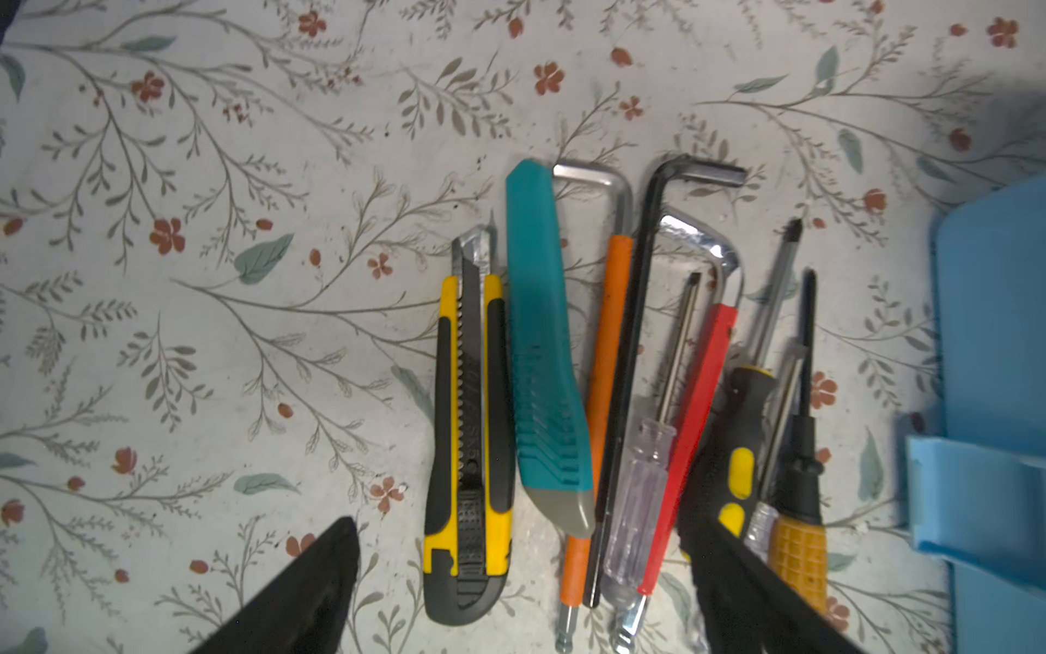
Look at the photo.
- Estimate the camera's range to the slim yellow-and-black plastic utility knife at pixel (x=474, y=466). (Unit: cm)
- approximately 16.2 centimetres
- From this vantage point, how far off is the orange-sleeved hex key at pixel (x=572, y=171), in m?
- approximately 0.181 metres
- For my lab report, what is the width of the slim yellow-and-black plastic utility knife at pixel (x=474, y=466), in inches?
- approximately 1.4 inches
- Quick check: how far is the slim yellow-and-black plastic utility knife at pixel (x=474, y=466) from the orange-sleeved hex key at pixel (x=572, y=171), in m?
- approximately 0.138 metres
